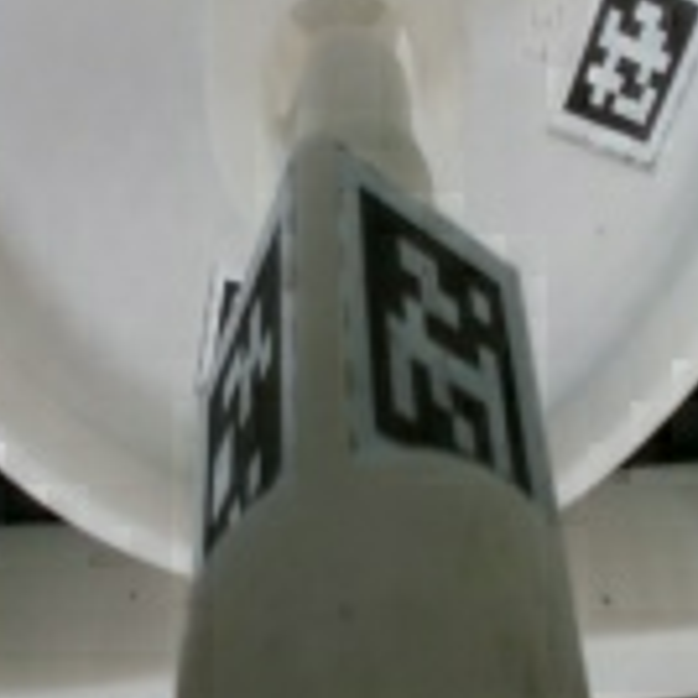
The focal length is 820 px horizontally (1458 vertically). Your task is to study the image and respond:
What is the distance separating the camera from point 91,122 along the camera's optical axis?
168 mm

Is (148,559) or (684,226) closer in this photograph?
(684,226)

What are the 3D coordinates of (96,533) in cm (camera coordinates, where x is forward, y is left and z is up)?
(20.5, 6.3, -2.6)

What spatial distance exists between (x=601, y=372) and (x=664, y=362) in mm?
15

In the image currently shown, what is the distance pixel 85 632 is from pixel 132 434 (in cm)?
3.5

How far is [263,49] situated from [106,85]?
0.164 ft

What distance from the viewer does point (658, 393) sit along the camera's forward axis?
0.193 meters

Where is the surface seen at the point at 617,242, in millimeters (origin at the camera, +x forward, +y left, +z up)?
(189, -61, 14)

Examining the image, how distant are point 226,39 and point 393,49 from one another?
0.026 metres

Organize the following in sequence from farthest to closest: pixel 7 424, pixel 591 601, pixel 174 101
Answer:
pixel 591 601 > pixel 7 424 > pixel 174 101

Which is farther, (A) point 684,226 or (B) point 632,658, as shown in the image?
(B) point 632,658

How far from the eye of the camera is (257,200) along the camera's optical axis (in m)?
0.140

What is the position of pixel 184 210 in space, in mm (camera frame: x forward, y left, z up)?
(179, 36, 17)

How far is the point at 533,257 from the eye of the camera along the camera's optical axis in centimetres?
19.0

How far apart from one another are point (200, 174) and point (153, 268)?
0.019m

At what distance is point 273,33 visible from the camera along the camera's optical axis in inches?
5.05

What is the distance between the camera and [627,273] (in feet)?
0.634

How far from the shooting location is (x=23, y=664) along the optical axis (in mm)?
214

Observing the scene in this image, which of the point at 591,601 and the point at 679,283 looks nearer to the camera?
the point at 679,283

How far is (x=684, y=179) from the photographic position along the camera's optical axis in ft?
0.598

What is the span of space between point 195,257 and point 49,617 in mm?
76

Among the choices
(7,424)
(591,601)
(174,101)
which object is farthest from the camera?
(591,601)

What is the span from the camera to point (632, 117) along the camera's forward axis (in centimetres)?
17.5
